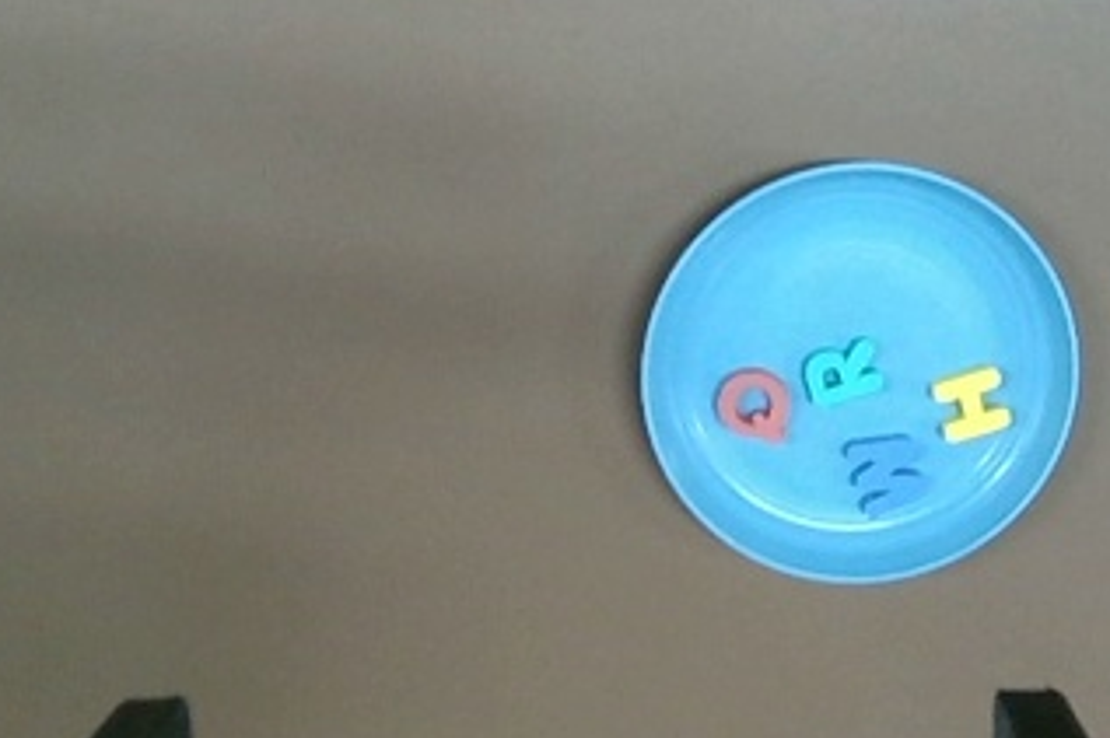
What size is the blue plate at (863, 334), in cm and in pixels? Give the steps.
True size ~ 19.7 cm
Opposite edges: (708, 525), (1012, 221)
Size in the image = sqrt((1012 - 708)**2 + (525 - 221)**2) = 430 px
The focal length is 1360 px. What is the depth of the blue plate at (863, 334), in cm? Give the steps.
Depth = focal length * true size / size in the image = 1360 * 19.7 / 430 = 62.3 cm
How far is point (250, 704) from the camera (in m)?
0.667
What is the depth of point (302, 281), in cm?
62.6
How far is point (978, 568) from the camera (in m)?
0.654
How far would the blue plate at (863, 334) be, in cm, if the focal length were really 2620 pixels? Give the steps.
Depth = focal length * true size / size in the image = 2620 * 19.7 / 430 = 120.0 cm
